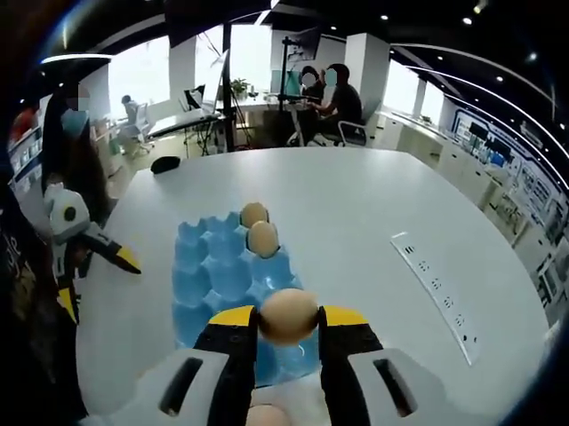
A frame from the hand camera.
Query: I'd like to know the distance between the point at (x=158, y=85) and the point at (x=393, y=106). [centimeters]
Result: Around 603.9 cm
Query: does the point at (x=178, y=147) sit further than 200 cm away from the lens
Result: Yes
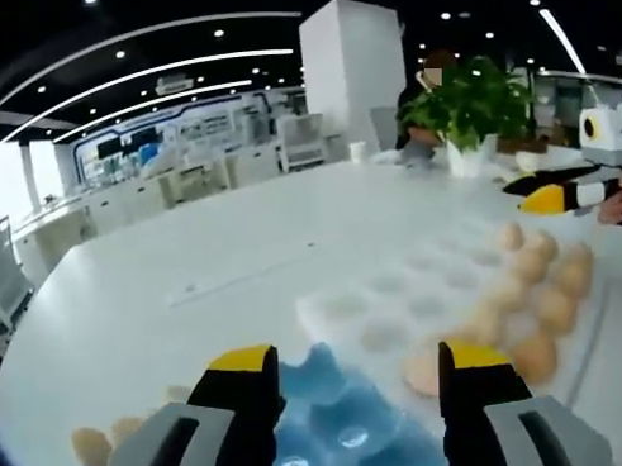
Query: I'd like to know the distance between the point at (x=164, y=112) and the point at (x=419, y=245). [centimeters]
Result: Around 653.6 cm
Query: does the point at (x=164, y=112) sit further than 200 cm away from the lens
Result: Yes
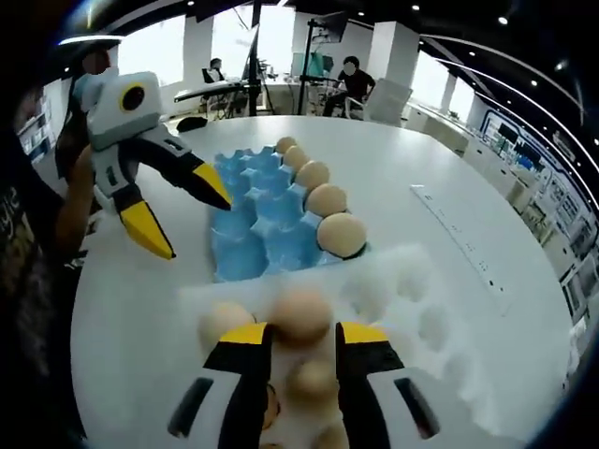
Query: I'd like to know the distance between the point at (x=416, y=189) and the point at (x=377, y=224). [centimeters]
Result: Around 16.9 cm
Query: does the point at (x=377, y=224) sit further than 18 cm away from the lens
Result: Yes
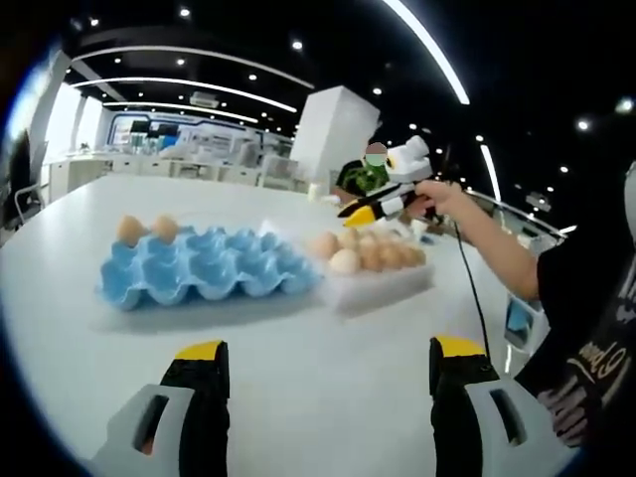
Query: I'd like to know the distance between the point at (x=277, y=298) and the point at (x=319, y=169). [centimeters]
Result: Around 334.2 cm
Query: does the point at (x=407, y=190) sit further than 70 cm away from the lens
Result: No
